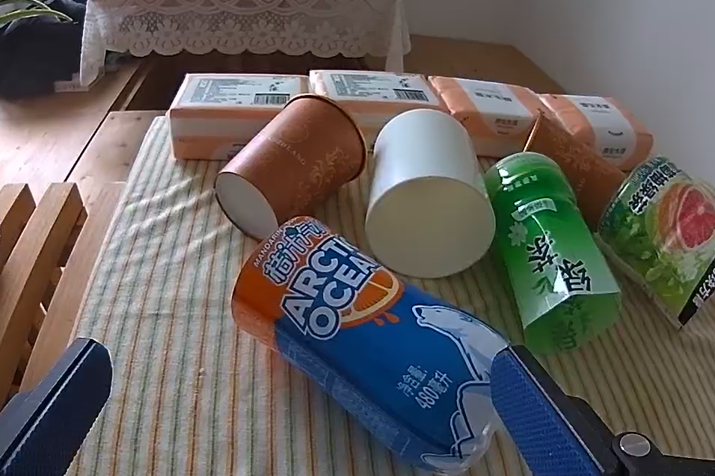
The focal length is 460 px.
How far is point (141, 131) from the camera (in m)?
1.019
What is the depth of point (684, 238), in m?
0.215
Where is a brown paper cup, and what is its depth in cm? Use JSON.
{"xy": [292, 165], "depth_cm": 27.5}
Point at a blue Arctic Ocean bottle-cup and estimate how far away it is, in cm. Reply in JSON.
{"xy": [373, 349], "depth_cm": 16.9}
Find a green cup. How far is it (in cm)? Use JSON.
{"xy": [553, 259], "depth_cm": 21.6}
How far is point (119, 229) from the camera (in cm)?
30.1
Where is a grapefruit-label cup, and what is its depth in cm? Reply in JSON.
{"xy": [672, 235], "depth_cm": 22.1}
